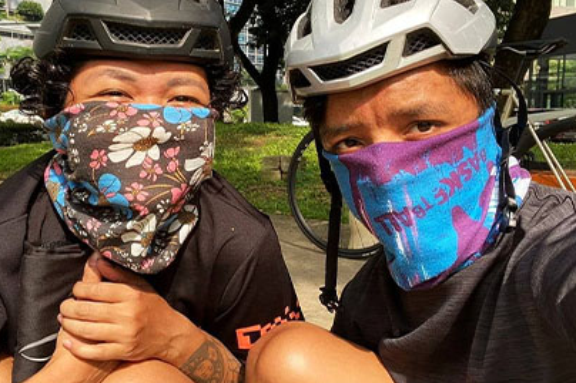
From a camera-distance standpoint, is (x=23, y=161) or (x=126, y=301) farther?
(x=23, y=161)

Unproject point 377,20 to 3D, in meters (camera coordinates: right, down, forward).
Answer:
(0.20, -0.39, 1.53)

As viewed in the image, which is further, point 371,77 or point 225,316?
point 225,316

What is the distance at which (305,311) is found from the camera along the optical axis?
11.4 ft

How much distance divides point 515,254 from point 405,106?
15.4 inches

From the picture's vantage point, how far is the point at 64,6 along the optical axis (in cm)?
171

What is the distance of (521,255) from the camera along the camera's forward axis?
4.33 ft

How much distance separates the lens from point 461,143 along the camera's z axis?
1.45 meters

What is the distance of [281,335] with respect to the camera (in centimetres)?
167

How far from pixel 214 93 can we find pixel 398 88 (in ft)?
2.13

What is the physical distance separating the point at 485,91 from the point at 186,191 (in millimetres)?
759

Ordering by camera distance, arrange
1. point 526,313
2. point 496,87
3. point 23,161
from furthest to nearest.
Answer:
1. point 23,161
2. point 496,87
3. point 526,313

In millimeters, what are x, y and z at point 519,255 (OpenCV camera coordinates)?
(454, 126, 1323)

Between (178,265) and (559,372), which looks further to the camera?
(178,265)

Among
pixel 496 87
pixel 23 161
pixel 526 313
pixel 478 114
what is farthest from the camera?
pixel 23 161

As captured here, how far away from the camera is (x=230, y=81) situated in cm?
191

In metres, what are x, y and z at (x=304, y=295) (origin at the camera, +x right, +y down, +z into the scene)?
(0.09, 0.60, 3.81)

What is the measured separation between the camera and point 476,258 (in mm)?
1421

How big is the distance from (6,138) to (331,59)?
17706 mm

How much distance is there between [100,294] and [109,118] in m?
0.42

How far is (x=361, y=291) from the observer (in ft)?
5.79

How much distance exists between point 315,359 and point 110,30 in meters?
0.98

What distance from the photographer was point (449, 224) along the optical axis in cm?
142
